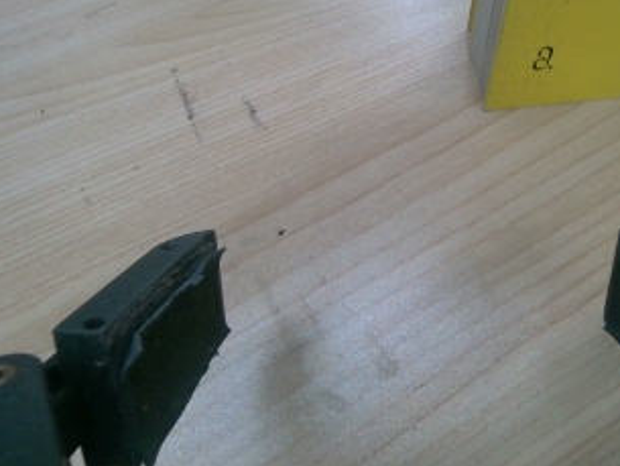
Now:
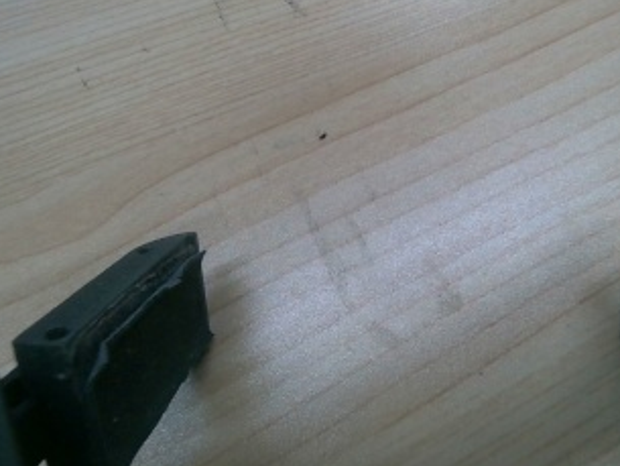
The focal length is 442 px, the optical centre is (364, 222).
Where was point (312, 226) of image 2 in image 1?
[273, 310]
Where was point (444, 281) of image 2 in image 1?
[382, 350]
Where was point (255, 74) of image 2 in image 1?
[225, 182]
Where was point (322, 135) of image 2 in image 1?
[280, 231]
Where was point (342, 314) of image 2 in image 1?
[299, 384]
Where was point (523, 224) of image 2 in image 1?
[448, 296]
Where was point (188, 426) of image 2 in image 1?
out of view
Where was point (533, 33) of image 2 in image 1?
[454, 129]
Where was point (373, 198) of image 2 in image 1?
[322, 282]
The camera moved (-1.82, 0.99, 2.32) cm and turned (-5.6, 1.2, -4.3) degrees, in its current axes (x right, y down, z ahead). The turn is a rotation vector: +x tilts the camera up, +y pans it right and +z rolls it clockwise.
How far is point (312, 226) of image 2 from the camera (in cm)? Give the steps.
In image 1: (273, 310)
Lens distortion: small
With the camera's turn undone = (273, 310) rotated by (5.6, -1.2, 4.3) degrees = (260, 259)
Disparity in x = 260 − 312 = -52 px
Pixels from centre = 260 − 364 = -104 px
Depth = (focal length × move right − pixels from centre × move ahead) / disparity = (442 × (-1.82) − (-104) × 2.32) / (-52) = (-804.44 − (-241.28)) / (-52) = -563.16 / (-52) = 10.8 cm
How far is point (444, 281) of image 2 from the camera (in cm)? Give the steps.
In image 1: (382, 350)
Lens distortion: small
With the camera's turn undone = (382, 350) rotated by (5.6, -1.2, 4.3) degrees = (365, 305)
Disparity in x = 365 − 444 = -79 px
Pixels from centre = 365 − 364 = 1 px
Depth = (focal length × move right − pixels from centre × move ahead) / disparity = (442 × (-1.82) − 1 × 2.32) / (-79) = (-804.44 − 2.32) / (-79) = -806.76 / (-79) = 10.2 cm
